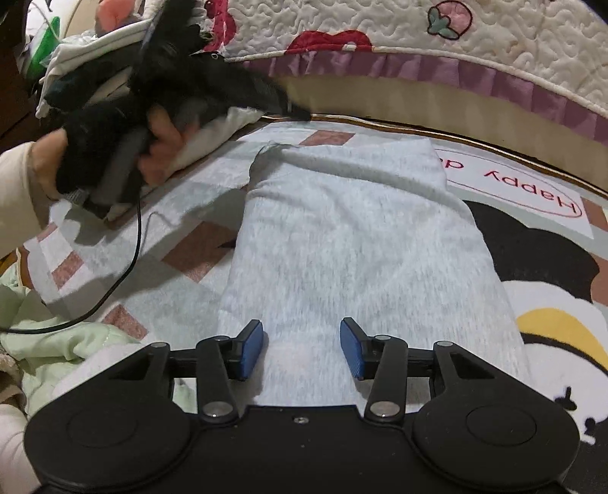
Would you say point [502, 127] is behind point [183, 366], depth-wise, from the camera's view?
A) No
B) Yes
B
Would you say point [220, 254] is behind point [288, 433], depth-wise, from the camera's view?
A) No
B) Yes
B
Would you say point [182, 313] is behind point [416, 292], depth-wise, from the camera's view?
A) No
B) Yes
B
At what distance from the camera does point [534, 320] appear?
A) 34.2 cm
B) 15.7 cm
C) 74.4 cm
B
In the actual world, point [288, 433] is how far from point [183, 366]?
A) 7.7 cm
B) 3.2 cm
C) 4.9 cm
C
Tell me how far it is between point [502, 127] and point [220, 254].
A) 85.0 cm
B) 42.8 cm
B
